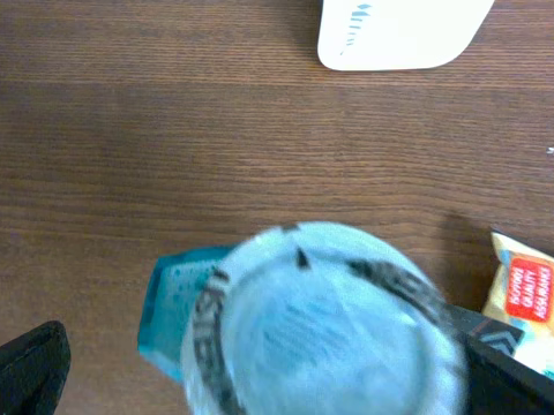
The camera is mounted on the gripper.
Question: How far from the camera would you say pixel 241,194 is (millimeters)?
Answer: 226 millimeters

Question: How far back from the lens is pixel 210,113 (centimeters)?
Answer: 23.9 centimeters

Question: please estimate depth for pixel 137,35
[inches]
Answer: 9.9 inches

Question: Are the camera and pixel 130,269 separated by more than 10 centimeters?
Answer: yep

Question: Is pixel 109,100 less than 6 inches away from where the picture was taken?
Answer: nope

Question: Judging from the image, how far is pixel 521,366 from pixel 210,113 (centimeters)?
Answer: 20.8 centimeters

